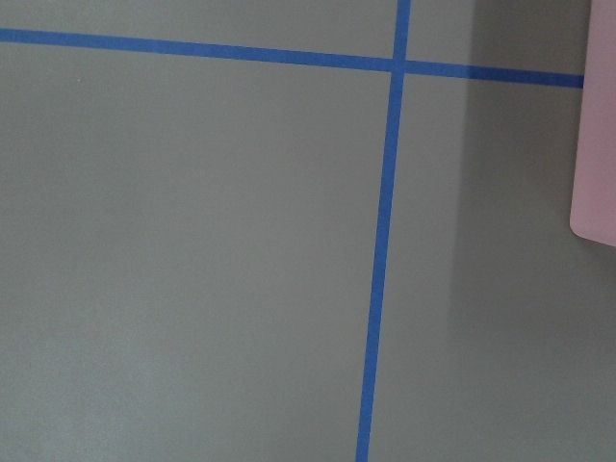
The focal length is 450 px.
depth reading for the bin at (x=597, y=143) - 316mm
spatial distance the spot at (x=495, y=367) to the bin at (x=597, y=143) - 186mm
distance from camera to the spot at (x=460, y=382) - 363mm
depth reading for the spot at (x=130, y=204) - 353mm
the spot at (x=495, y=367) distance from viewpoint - 362mm
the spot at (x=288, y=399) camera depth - 365mm
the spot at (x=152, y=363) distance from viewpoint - 363mm
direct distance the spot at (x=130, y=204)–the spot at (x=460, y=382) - 300mm
